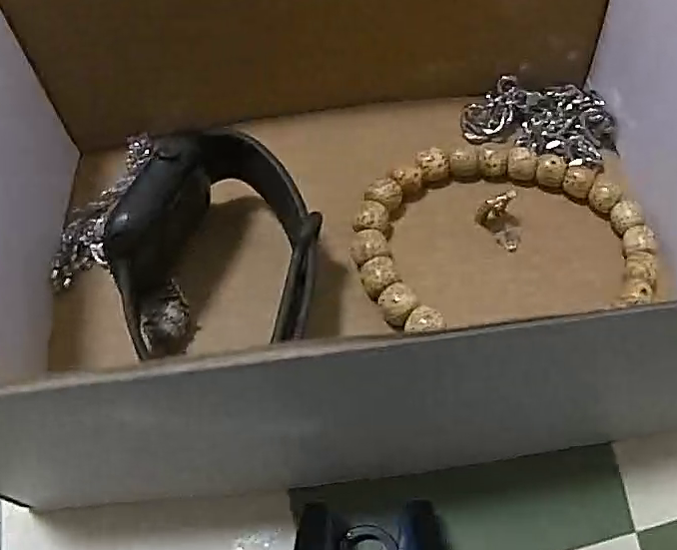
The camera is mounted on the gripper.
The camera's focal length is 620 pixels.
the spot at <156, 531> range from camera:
12.8cm
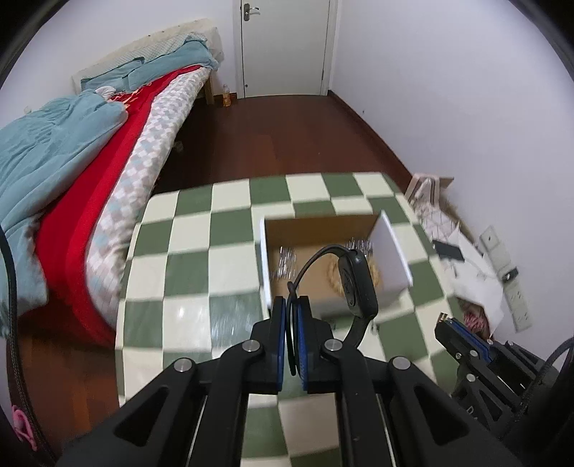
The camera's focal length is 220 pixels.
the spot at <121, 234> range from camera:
36.6cm
